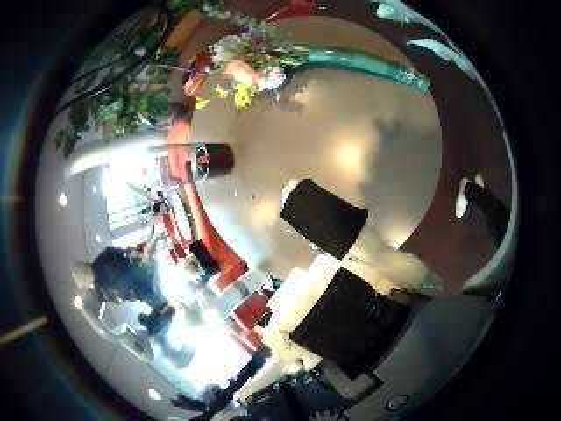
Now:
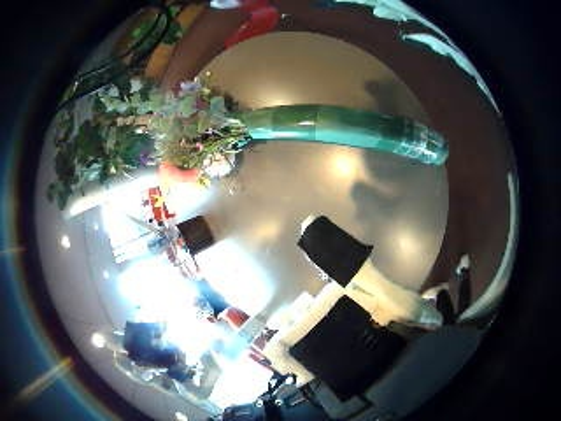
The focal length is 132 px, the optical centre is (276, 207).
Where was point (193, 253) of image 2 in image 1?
[211, 170]
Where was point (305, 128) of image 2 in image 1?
[346, 56]
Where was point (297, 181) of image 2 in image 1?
[335, 92]
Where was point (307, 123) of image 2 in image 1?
[348, 54]
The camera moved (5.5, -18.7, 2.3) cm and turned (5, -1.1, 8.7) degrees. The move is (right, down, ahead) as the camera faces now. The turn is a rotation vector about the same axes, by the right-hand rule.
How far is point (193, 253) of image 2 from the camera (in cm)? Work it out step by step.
Same point in image 1: (211, 170)
Lens distortion: too large to triangulate
Estimated depth ≈ 34.8 cm
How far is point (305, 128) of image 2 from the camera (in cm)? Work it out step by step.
Same point in image 1: (346, 56)
Lens distortion: too large to triangulate
Estimated depth ≈ 12.0 cm
